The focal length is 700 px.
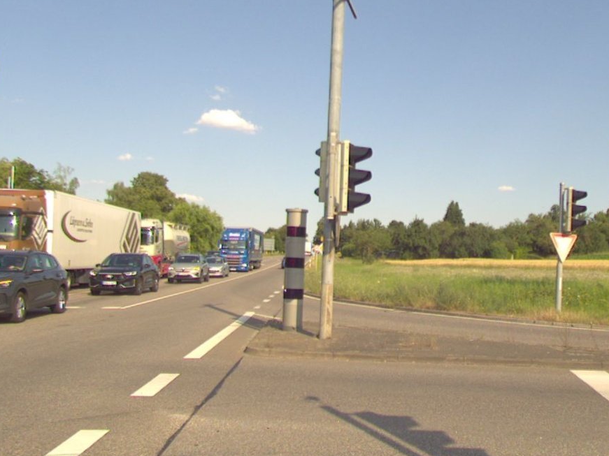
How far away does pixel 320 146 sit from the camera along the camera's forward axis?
12729 millimetres

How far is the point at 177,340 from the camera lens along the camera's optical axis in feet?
45.4

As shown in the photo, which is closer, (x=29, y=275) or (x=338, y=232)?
(x=338, y=232)

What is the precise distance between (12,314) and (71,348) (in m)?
4.37

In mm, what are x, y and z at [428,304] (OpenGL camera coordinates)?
(3826, -2292, -21085)

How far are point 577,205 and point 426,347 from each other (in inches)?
337

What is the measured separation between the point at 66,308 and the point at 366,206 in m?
11.2

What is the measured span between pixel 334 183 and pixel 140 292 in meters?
17.1

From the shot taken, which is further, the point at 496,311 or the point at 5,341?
the point at 496,311

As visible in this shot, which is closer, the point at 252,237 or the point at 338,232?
the point at 338,232

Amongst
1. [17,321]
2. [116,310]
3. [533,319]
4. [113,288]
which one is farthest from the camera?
[113,288]

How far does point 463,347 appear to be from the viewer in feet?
39.1

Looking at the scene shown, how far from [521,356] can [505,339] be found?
3.84 m

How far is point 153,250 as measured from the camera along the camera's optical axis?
143 feet

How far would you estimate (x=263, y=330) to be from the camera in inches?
625

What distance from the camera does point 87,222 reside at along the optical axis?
31982mm

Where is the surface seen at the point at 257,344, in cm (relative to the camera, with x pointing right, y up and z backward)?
(-80, -197, -1222)

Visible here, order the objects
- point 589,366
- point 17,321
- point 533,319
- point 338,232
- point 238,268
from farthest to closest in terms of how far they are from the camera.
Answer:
point 238,268
point 533,319
point 17,321
point 338,232
point 589,366

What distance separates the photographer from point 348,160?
11163 millimetres

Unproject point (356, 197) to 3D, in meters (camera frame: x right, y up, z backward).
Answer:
(0.85, 0.47, -11.20)

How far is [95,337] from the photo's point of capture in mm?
14239

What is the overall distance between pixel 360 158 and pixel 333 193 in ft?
3.94

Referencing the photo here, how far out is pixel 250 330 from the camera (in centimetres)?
1586
